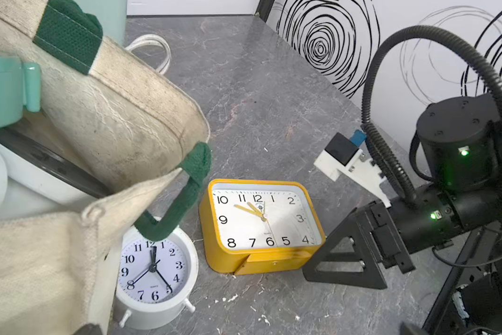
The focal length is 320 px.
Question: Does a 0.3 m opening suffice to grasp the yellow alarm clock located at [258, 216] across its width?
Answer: yep

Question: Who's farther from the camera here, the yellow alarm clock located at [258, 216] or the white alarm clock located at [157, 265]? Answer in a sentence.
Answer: Of the yellow alarm clock located at [258, 216] and the white alarm clock located at [157, 265], the more distant from the viewpoint is the yellow alarm clock.

